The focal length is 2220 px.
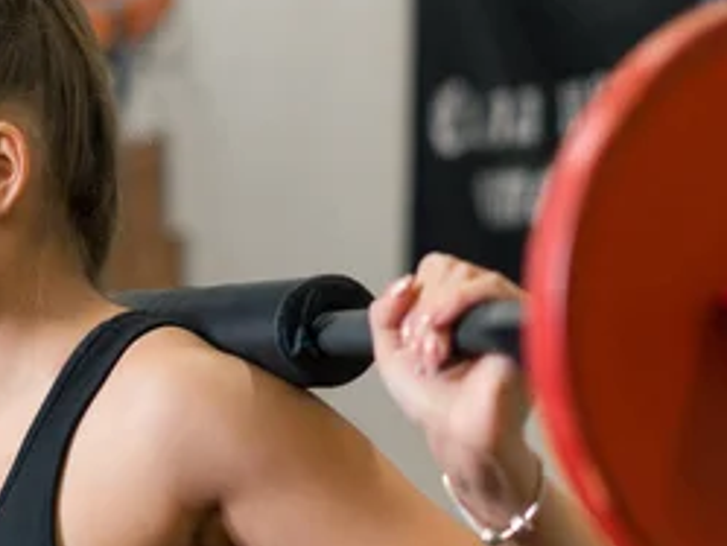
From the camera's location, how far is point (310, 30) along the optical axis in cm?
364

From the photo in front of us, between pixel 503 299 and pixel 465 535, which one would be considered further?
pixel 465 535

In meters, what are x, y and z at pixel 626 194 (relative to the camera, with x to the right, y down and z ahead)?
(0.10, -0.03, 0.89)

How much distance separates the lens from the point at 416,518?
130 centimetres

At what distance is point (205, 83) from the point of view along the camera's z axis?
397 cm

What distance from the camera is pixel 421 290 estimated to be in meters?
1.10

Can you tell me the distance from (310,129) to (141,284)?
0.48 metres

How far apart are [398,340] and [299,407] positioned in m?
0.25

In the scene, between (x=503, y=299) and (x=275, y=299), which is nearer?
(x=503, y=299)

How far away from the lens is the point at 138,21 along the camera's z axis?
420 cm

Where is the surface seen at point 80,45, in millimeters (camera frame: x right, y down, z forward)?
(-194, -156, 1524)

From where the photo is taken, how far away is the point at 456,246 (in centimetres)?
317

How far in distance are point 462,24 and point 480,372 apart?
215cm

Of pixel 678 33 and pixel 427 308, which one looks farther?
pixel 427 308

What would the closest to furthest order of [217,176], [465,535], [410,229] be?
[465,535] → [410,229] → [217,176]

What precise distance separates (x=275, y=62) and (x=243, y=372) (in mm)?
2440

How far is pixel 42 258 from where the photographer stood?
4.91 ft

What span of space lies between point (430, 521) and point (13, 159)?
382 mm

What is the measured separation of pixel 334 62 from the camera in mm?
3562

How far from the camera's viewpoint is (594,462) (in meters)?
0.87

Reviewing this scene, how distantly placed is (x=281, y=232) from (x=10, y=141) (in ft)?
7.32

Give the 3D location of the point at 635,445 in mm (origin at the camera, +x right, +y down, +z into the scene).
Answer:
(107, 68, 889)

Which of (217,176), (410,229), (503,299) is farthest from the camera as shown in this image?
(217,176)
